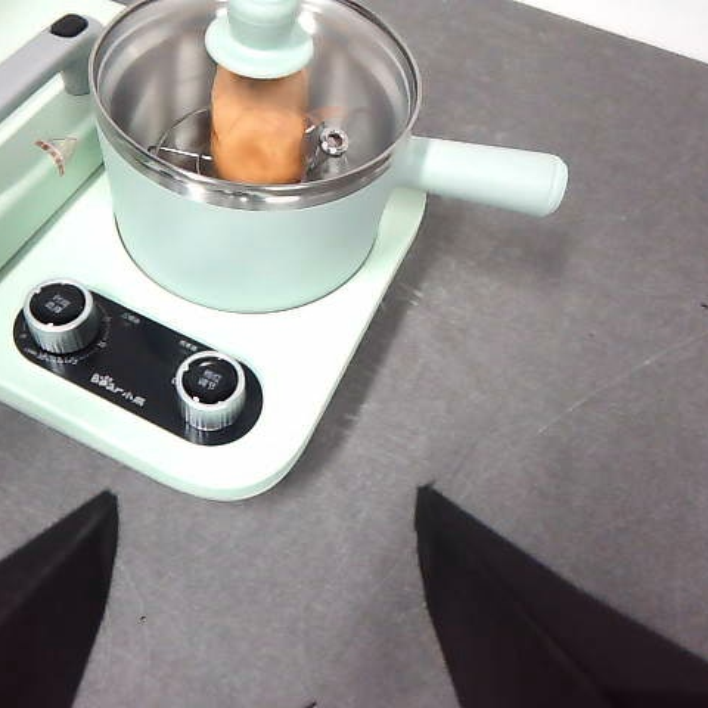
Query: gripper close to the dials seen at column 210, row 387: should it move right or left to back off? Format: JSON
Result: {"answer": "right"}
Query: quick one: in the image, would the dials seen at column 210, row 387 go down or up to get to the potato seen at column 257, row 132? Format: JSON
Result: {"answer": "up"}
